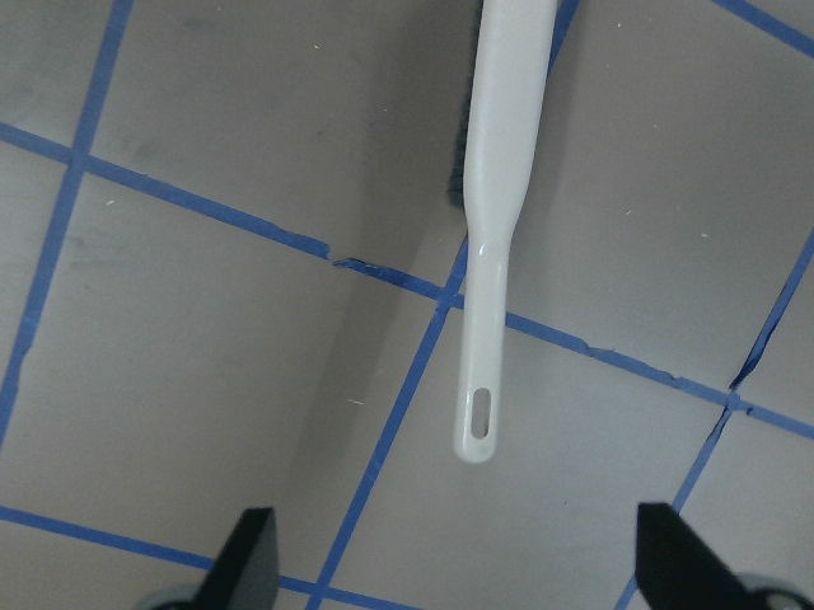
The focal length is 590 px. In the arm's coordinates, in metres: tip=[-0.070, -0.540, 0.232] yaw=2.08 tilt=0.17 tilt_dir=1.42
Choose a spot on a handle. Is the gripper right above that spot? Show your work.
Handle: at (485, 301)
Going straight down, the gripper lands at: (379, 323)
Gap right in the image ≈ 0.054 m
Gap up in the image ≈ 0.025 m
Image right, in the arm's axes = (cos(yaw), sin(yaw)) = (cos(2.08), sin(2.08)) = (-0.487, 0.873)
Image up, in the arm's axes = (-sin(yaw), cos(yaw)) = (-0.873, -0.487)
Move = gap right · image right + gap up · image up = 0.054 · (-0.487, 0.873) + 0.025 · (-0.873, -0.487) = (-0.048, 0.035) m
New position = tip + move = (-0.070, -0.540) + (-0.048, 0.035) = (-0.118, -0.505) m
Length of the move = √((-0.048)² + 0.035²) = 0.059 m
Lined up (within 0.02 m)? 0.059 ≥ 0.02, so no
